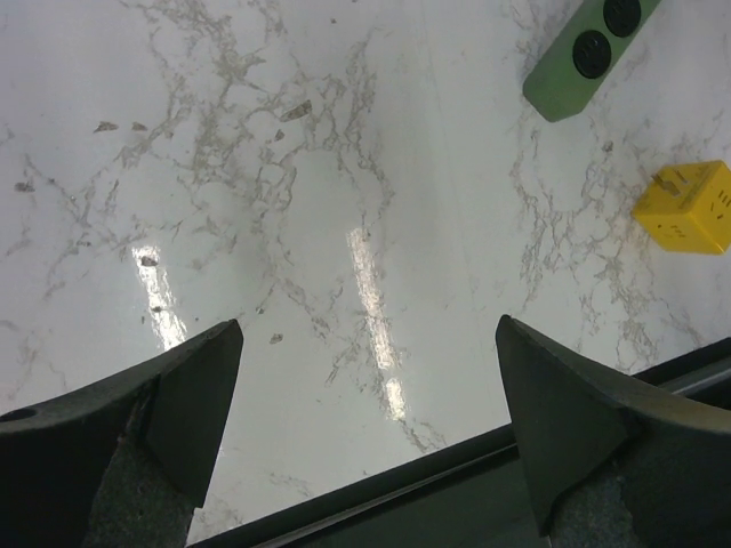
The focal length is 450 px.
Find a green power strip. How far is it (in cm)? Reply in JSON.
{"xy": [567, 77], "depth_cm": 35.2}
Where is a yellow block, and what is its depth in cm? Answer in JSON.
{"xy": [683, 210], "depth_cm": 37.2}
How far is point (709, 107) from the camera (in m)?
0.436
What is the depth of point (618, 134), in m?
0.408
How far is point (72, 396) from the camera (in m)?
0.086
